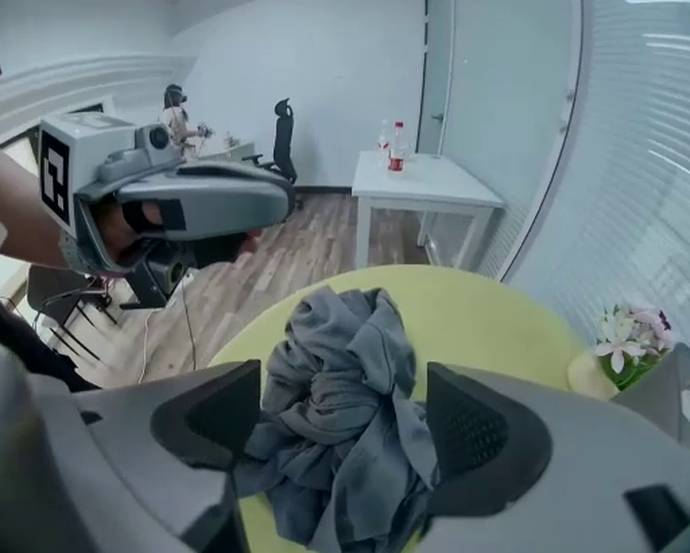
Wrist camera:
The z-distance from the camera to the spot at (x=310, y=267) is 1.590 m.
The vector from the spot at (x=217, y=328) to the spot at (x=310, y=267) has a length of 0.802 m.
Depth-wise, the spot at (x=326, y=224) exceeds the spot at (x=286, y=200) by 1.936 m.
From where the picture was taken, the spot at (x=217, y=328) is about 1.180 m away.
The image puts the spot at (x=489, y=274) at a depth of 0.809 m.
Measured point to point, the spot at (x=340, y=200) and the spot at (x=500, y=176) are 2.023 m apart.
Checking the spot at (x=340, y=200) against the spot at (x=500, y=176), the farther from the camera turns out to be the spot at (x=340, y=200).
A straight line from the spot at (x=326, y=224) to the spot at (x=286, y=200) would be 2.002 m long.
